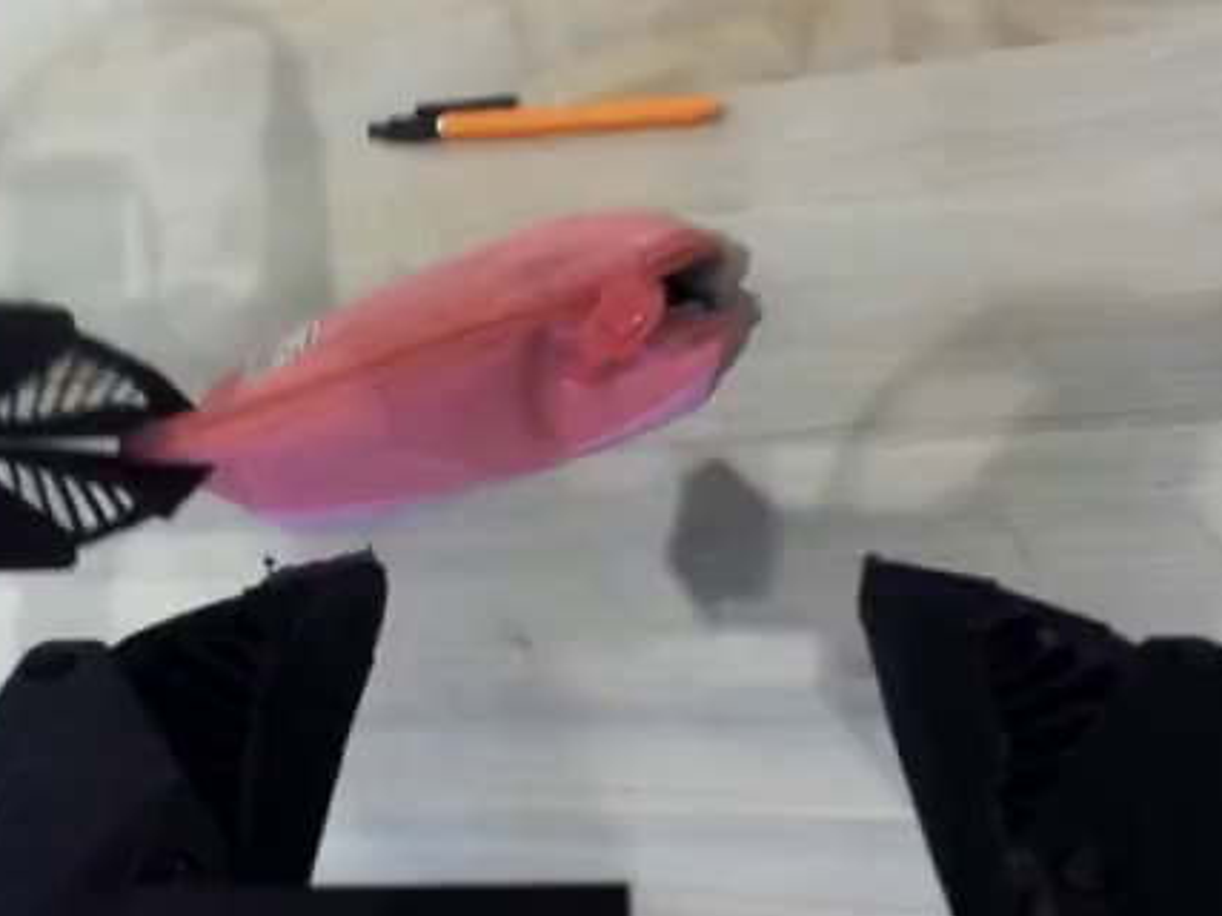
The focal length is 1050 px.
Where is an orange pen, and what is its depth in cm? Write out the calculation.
Pixel: (482, 115)
Edge pixels: (384, 122), (719, 108)
Span in pixels = sqrt((719 - 384)^2 + (122 - 108)^2) = 335 px
Actual span ≈ 13.7 cm
Depth = focal length * actual span / span in pixels = 1050 * 13.7 / 335 = 42.9 cm
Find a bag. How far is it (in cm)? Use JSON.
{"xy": [539, 347], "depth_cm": 33.7}
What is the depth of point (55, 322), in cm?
34.6
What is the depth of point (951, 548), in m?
0.391
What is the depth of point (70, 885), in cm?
10.7
